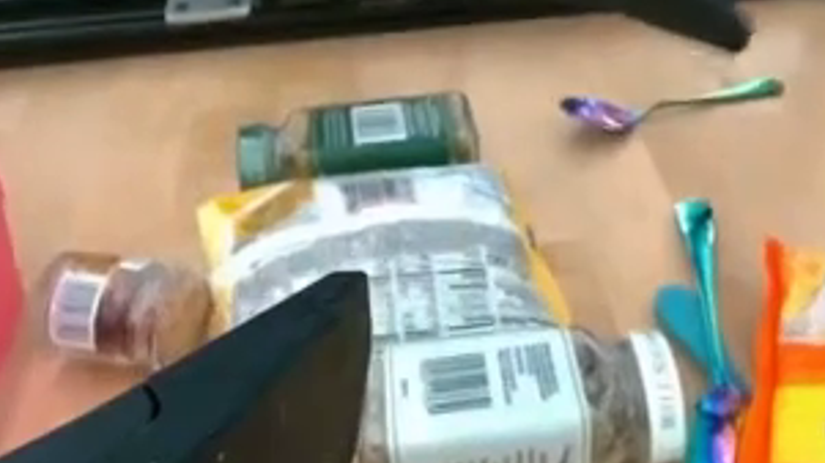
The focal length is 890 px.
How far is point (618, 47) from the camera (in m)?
0.539
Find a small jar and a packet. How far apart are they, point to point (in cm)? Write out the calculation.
Small jar: pixel (127, 305), depth ≈ 32.9 cm
Packet: pixel (420, 228), depth ≈ 34.3 cm
Difference in the image plane ≈ 11.1 cm
Depth difference = 34.3 - 32.9 = 1.4 cm
Distance = √(difference in the image plane² + depth difference²) = √(11.1² + 1.4²) = 11.2 cm
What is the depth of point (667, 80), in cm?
51.1
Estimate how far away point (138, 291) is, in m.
0.331
